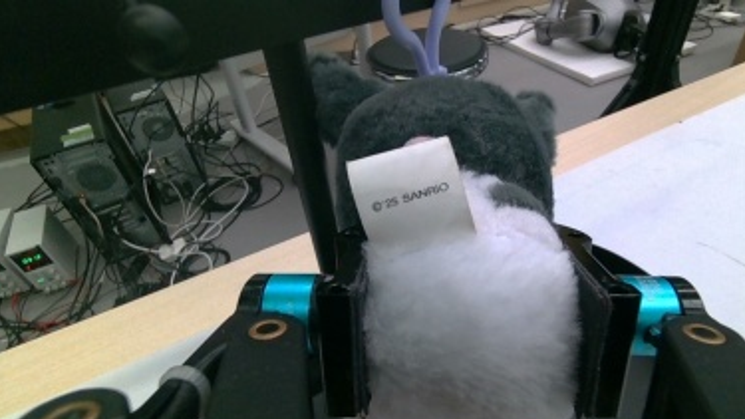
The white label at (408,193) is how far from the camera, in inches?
3 inches.
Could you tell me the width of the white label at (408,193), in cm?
2 centimetres.
